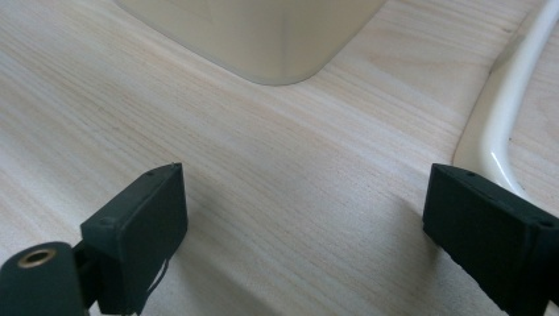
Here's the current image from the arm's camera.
1. Less than 0.2 m from the camera: is that where the point at [211, 278] is? Reply YES or NO.
YES
2. Less than 0.24 m from the camera: is that where the point at [526, 109] is? Reply YES or NO.
YES
3. Less than 0.042 m from the camera: is that where the point at [504, 224] is? Reply YES or NO.
NO
4. Less than 0.2 m from the camera: is that where the point at [261, 50] is? Reply YES or NO.
YES
5. Less than 0.1 m from the camera: is that where the point at [111, 70] is? Reply YES or NO.
NO
6. Less than 0.2 m from the camera: is that where the point at [189, 182] is? Reply YES or NO.
YES
7. At what distance from the camera does the point at [311, 300] appear, in m? Just the number.
0.09
